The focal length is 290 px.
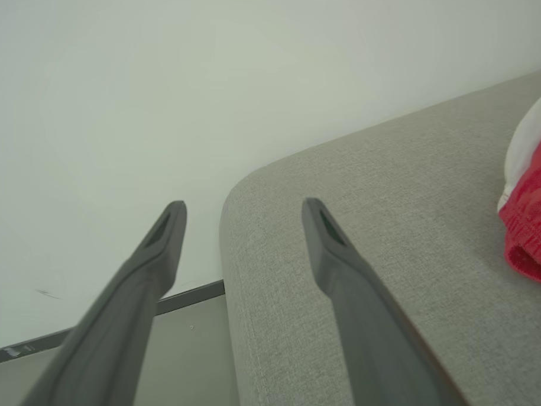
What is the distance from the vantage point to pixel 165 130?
42.1 centimetres

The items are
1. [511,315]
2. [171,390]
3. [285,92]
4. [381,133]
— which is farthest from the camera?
[171,390]

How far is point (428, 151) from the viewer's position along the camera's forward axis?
0.990 ft

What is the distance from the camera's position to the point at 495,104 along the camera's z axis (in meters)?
0.34

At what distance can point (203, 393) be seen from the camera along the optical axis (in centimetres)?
50.9

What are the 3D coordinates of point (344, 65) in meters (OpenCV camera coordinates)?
(0.102, -0.189, 0.420)

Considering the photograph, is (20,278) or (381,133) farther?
(20,278)

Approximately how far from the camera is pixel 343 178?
31.1 cm

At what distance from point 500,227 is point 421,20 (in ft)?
1.04

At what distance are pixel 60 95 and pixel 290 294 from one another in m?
0.39

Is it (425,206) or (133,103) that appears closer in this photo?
(425,206)

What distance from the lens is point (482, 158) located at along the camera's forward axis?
0.894 feet

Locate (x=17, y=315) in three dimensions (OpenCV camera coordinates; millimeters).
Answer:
(-572, 259, 597)

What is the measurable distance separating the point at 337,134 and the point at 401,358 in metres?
0.45

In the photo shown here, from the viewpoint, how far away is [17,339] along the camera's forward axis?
0.65 metres

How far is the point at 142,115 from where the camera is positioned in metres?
0.40

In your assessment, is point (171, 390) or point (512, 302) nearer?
point (512, 302)

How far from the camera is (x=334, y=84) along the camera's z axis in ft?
1.42

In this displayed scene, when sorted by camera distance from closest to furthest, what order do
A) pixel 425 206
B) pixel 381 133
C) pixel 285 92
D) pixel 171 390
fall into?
pixel 425 206 < pixel 381 133 < pixel 285 92 < pixel 171 390

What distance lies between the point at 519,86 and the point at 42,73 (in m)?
0.58

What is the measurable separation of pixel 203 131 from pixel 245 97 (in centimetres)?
7.8

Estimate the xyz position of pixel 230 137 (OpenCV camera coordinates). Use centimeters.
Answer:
(-6.1, -10.2, 44.9)

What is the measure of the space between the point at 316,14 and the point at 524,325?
1.209ft
